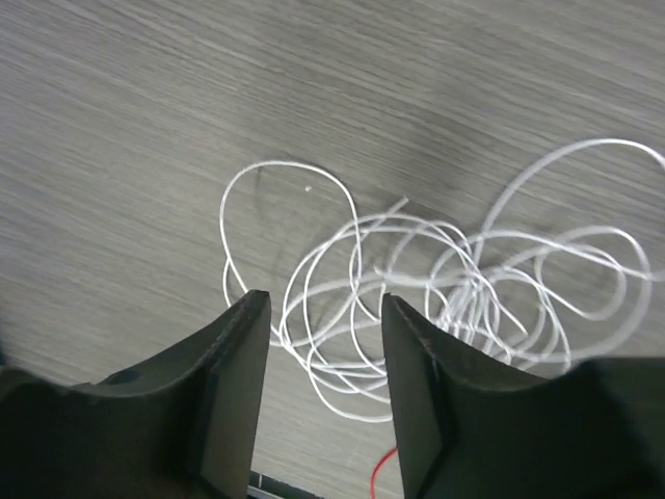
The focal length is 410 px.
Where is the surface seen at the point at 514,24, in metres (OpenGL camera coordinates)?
(0.084, 0.105, -0.187)

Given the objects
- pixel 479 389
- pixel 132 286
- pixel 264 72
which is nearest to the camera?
pixel 479 389

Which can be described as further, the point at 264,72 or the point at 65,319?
the point at 65,319

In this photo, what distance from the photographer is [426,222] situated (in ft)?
0.721

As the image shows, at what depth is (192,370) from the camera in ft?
0.242

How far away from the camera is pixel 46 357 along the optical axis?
11.30 inches

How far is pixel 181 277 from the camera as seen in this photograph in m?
0.253

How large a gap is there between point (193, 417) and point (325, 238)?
0.172m

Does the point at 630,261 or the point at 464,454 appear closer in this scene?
the point at 464,454

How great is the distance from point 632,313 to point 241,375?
0.230m

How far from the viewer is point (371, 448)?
0.926 ft

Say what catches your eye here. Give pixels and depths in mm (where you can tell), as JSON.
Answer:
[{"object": "white cable", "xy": [473, 296]}, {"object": "grey table", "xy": [125, 125], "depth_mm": 224}]

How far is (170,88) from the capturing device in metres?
0.214

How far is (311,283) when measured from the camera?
244mm

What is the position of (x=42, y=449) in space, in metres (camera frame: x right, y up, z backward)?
(-0.027, -0.018, -0.037)

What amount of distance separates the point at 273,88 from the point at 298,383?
0.181 metres

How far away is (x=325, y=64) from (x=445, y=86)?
0.197ft

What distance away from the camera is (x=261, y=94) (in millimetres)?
210
